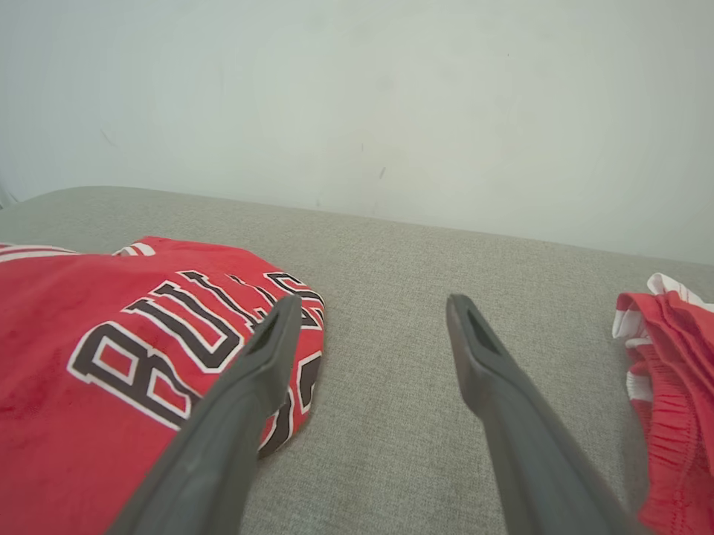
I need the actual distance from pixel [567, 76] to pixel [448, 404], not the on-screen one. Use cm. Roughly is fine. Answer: 42 cm.
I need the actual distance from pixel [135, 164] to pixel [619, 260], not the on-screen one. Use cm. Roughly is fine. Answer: 82 cm.
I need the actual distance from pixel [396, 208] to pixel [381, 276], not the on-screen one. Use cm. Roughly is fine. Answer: 30 cm.
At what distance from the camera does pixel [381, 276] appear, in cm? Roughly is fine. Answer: 30 cm.
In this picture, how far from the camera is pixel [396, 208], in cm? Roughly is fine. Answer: 58 cm.
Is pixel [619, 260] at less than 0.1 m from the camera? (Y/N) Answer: N.
